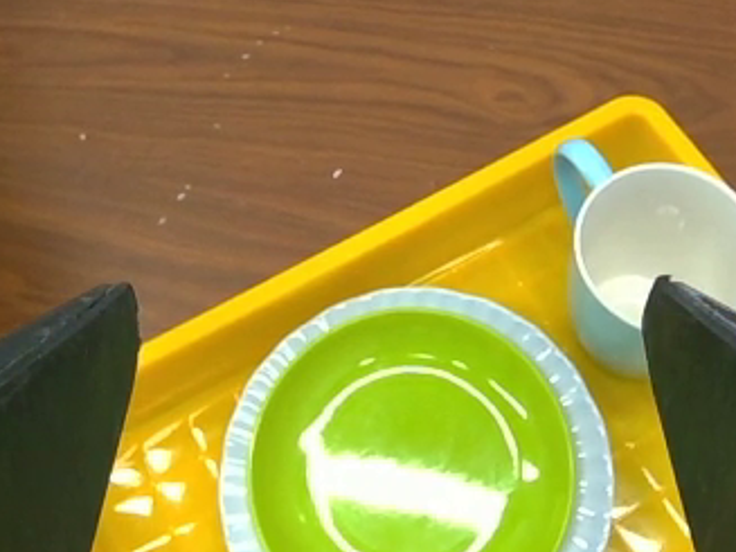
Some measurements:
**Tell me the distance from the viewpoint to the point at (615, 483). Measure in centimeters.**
43.7

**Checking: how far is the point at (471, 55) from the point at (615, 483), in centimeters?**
27.5

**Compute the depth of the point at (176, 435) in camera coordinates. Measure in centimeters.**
47.5

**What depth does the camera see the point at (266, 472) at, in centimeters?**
42.7

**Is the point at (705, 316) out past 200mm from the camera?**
nope

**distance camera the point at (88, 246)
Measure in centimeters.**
52.8

